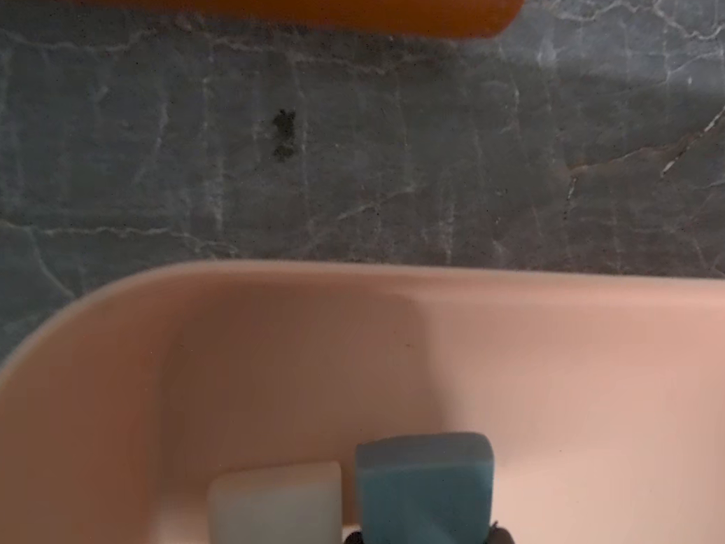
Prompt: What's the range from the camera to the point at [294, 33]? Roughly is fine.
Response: About 9 centimetres

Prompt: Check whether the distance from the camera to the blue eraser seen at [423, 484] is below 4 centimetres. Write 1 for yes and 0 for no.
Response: 0

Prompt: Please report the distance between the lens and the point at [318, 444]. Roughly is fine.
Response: About 10 centimetres

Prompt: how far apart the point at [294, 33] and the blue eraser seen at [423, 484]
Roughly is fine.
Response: About 8 centimetres

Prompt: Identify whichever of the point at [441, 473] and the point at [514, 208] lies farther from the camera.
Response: The point at [514, 208]

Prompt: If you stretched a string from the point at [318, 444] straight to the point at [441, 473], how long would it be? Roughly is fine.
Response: About 3 centimetres

